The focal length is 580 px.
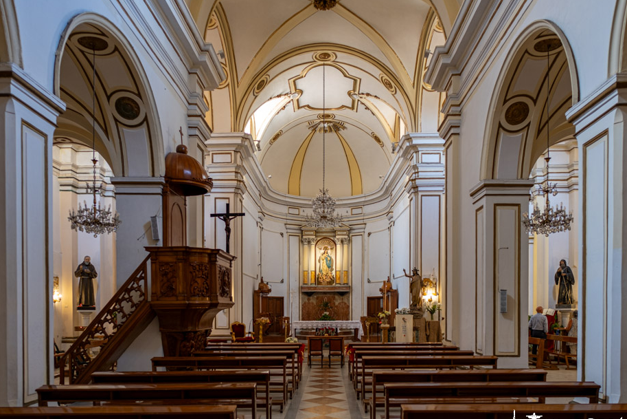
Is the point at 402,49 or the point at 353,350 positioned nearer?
the point at 353,350

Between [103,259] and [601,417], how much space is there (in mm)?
13637

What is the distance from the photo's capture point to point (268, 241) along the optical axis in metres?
23.4

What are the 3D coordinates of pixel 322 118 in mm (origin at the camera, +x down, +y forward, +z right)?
(-3531, 22768, 346)

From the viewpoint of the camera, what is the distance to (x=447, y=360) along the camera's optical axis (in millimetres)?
7498

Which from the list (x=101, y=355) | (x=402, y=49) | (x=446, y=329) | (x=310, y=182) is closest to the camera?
(x=101, y=355)

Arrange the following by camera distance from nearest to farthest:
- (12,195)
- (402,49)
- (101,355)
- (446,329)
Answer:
(12,195) < (101,355) < (446,329) < (402,49)

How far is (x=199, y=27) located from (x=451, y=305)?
6898 millimetres

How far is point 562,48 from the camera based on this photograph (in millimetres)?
7546

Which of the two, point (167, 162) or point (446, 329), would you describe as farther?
point (446, 329)

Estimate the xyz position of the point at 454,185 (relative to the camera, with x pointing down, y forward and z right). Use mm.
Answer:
(-439, 10688, 2584)

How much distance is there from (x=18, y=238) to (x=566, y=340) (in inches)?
406

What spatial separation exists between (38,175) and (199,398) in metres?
2.36

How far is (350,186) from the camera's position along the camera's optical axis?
25.4 meters

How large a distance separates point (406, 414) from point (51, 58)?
4.37 m

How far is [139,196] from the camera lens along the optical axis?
8950mm

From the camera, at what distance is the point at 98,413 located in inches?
152

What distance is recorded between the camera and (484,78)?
29.8 feet

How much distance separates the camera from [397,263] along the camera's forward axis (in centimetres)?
2079

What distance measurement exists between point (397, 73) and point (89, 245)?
9.51 m

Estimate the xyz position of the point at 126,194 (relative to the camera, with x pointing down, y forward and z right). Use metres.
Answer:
(-0.23, 8.96, -2.88)

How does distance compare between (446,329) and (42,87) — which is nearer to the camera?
(42,87)

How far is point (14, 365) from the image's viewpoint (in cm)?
458
